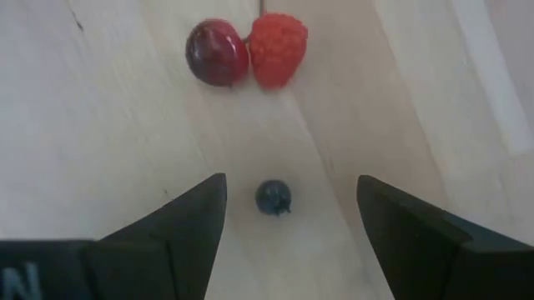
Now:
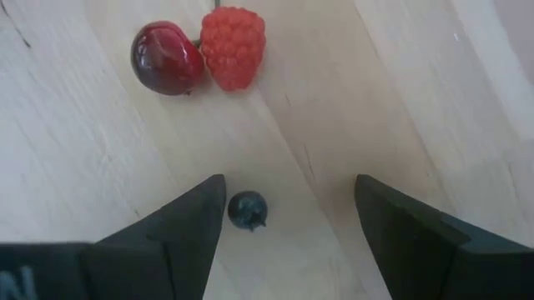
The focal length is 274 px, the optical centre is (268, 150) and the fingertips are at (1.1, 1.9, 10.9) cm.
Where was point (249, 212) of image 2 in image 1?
[276, 198]
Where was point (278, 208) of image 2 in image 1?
[301, 197]
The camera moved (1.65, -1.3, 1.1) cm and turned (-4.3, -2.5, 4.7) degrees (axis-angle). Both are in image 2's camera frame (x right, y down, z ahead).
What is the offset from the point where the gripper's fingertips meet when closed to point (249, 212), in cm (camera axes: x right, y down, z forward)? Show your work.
Same point in image 1: (276, 198)
Lens distortion: small
Corrected for the turn = (276, 198) rotated by (4.3, 2.5, -4.7) degrees = (291, 176)
Shift in x = 291 − 249 = 42 px
Pixels from centre = 291 − 268 = 23 px
Depth = (focal length × move right − pixels from centre × move ahead) / shift = (274 × 1.65 − 23 × 1.1) / 42 = (452.1 − 25.3) / 42 = 426.8 / 42 = 10.2 cm
Right of the camera = (x − centre x) × depth / focal length = (249 − 268) × 10.2 / 274 = -0.7 cm
Down from the camera = (y − centre y) × depth / focal length = (212 − 150) × 10.2 / 274 = 2.3 cm
Offset = (right, down, depth) − fingertips = (-0.7, 2.3, 10.2) − (1.1, 1.9, 10.9) = (-1.8, 0.4, -0.7) cm
Would closing now pinch that exact spot? yes
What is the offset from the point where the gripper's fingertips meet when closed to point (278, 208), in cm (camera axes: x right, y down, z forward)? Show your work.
Same point in image 1: (301, 197)
Lens distortion: small
Corrected for the turn = (301, 197) rotated by (4.3, 2.5, -4.7) degrees = (316, 173)
Shift in x = 316 − 278 = 38 px
Pixels from centre = 316 − 268 = 48 px
Depth = (focal length × move right − pixels from centre × move ahead) / shift = (274 × 1.65 − 48 × 1.1) / 38 = (452.1 − 52.8) / 38 = 399.3 / 38 = 10.5 cm
Right of the camera = (x − centre x) × depth / focal length = (278 − 268) × 10.5 / 274 = 0.4 cm
Down from the camera = (y − centre y) × depth / focal length = (208 − 150) × 10.5 / 274 = 2.2 cm
Offset = (right, down, depth) − fingertips = (0.4, 2.2, 10.5) − (1.1, 1.9, 10.9) = (-0.7, 0.3, -0.4) cm
Would closing now pinch that exact spot? yes
